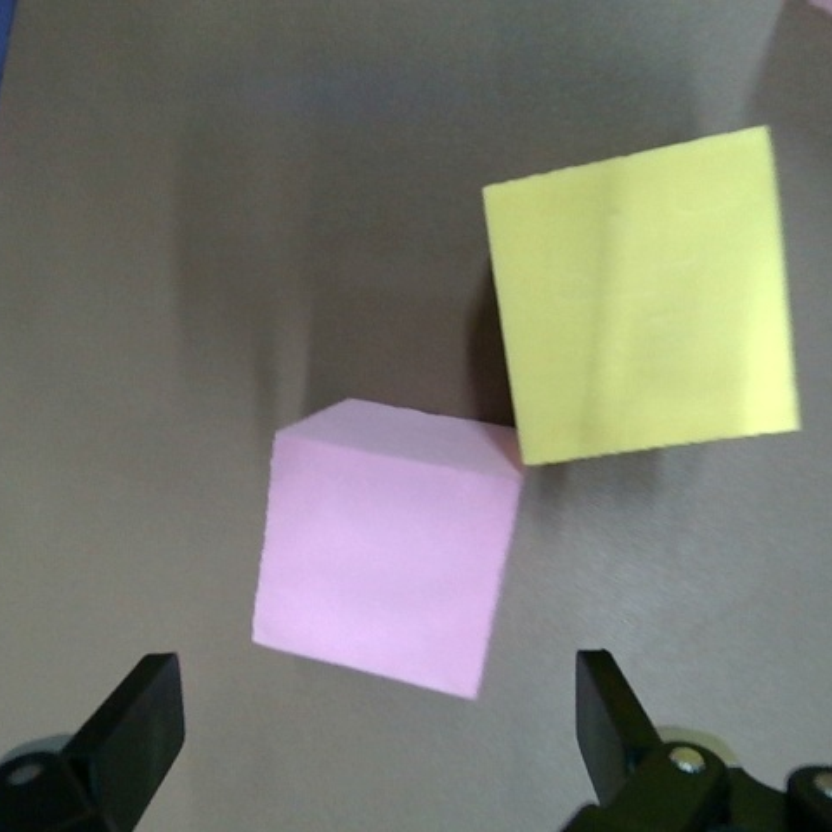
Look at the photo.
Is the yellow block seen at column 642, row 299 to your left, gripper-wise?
no
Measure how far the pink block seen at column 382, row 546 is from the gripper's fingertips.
2.9 centimeters
